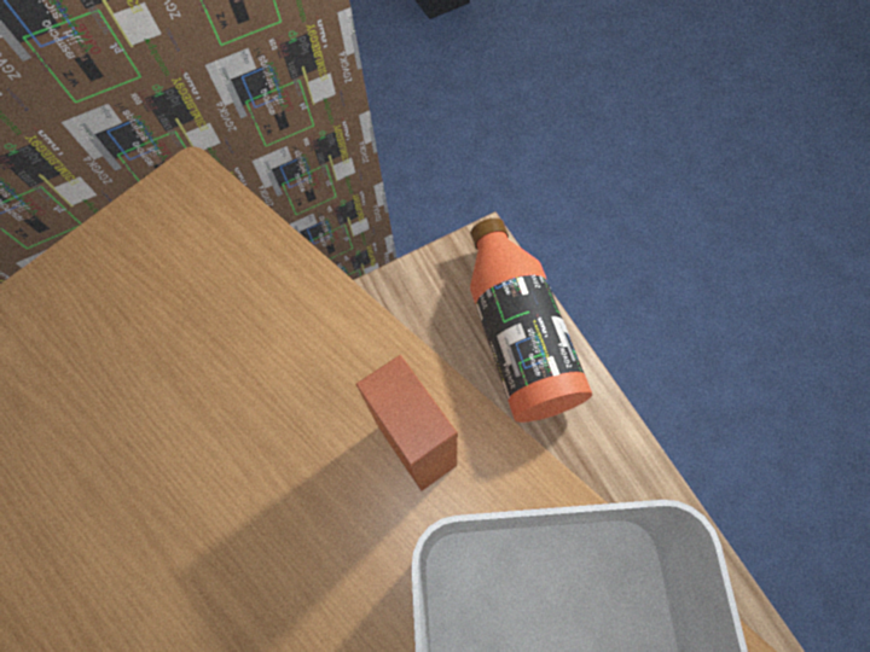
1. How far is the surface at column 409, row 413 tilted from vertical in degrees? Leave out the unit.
90
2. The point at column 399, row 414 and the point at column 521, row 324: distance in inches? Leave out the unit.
5
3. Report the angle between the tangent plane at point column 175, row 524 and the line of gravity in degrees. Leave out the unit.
90
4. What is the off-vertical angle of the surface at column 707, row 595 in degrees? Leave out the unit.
0
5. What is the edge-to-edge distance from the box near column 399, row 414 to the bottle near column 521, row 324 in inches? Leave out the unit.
2
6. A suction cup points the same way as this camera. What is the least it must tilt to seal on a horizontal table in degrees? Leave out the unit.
23
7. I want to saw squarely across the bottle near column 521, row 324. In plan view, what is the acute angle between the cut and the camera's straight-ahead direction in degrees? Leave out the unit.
74
